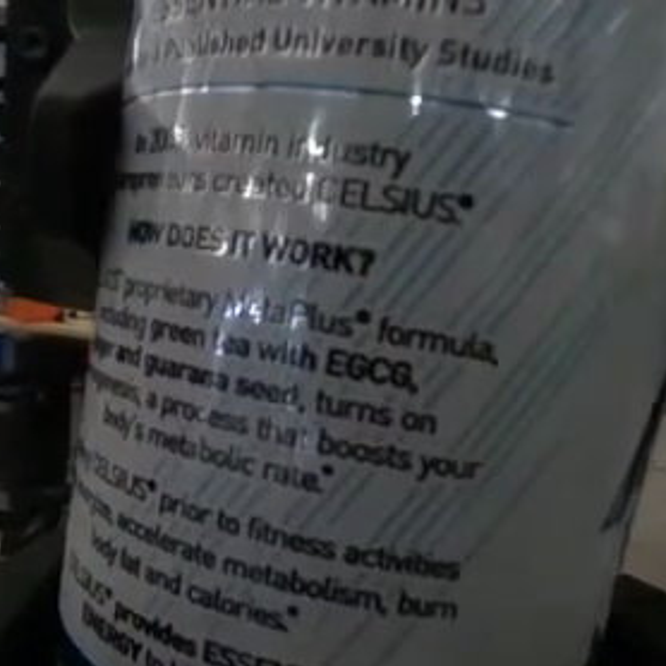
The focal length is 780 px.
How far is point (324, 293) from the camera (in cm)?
6.1
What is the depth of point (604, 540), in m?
0.068
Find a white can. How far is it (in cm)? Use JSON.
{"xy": [418, 168], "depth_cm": 5.9}
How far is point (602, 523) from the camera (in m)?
0.067
